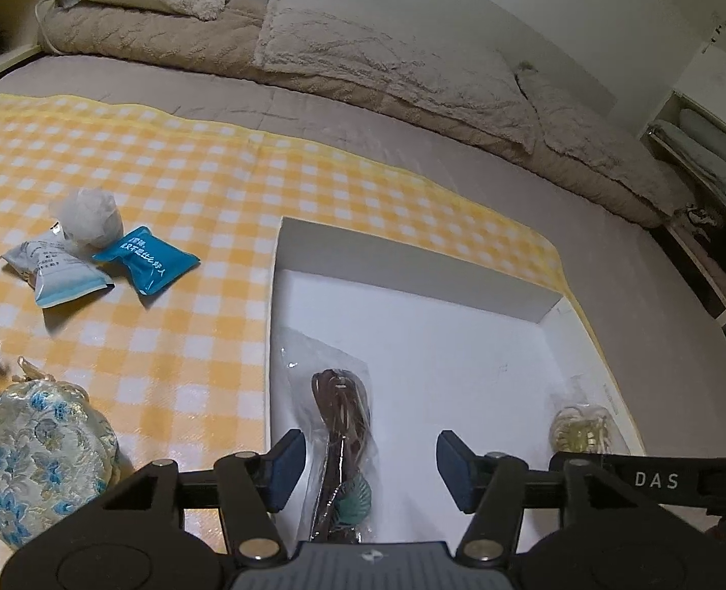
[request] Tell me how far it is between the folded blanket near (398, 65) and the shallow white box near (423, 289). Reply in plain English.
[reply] distance from the folded blanket near (398, 65) to the shallow white box near (423, 289) is roughly 64 cm
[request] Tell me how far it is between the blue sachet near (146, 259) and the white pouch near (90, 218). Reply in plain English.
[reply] distance from the blue sachet near (146, 259) to the white pouch near (90, 218) is roughly 6 cm
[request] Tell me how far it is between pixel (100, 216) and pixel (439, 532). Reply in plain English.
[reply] distance from pixel (100, 216) to pixel (439, 532) is roughly 33 cm
